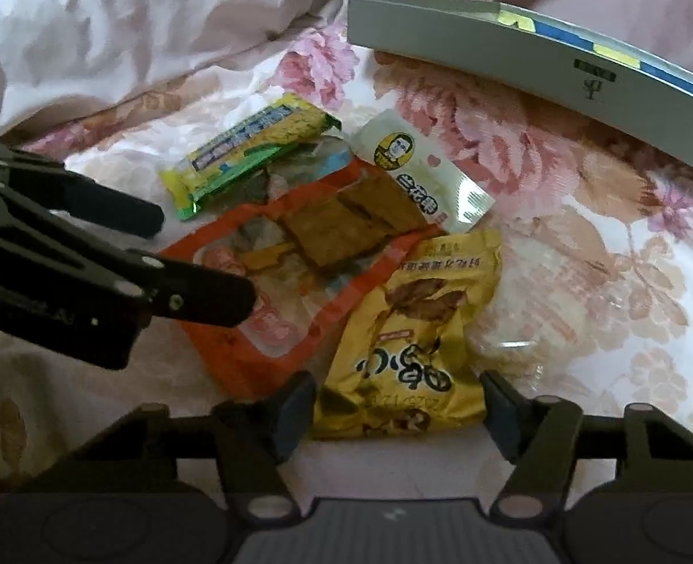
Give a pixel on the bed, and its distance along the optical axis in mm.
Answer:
(650, 317), 173 mm

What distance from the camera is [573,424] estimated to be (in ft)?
0.249

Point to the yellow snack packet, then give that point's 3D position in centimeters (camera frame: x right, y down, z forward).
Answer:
[410, 341], at (2.1, 2.0, 14.0)

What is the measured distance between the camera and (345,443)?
0.145 meters

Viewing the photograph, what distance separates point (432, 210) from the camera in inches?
8.33

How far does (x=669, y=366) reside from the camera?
6.10 inches

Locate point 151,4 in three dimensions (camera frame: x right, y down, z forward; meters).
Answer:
(-0.181, -0.241, 0.289)

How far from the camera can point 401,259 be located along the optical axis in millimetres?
188

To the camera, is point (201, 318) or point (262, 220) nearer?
point (201, 318)

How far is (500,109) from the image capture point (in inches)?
9.76

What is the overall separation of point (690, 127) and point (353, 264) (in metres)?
0.180

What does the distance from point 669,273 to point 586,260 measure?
0.053 m

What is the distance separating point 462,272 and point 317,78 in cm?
26.0

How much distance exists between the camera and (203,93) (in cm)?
37.1

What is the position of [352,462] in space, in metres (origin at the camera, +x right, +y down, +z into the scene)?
(0.001, 0.063, 0.140)

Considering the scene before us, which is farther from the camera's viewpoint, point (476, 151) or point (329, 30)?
point (329, 30)

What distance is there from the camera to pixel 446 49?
0.740 ft

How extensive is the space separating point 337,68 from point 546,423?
33.9 cm

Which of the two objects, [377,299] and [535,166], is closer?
[377,299]
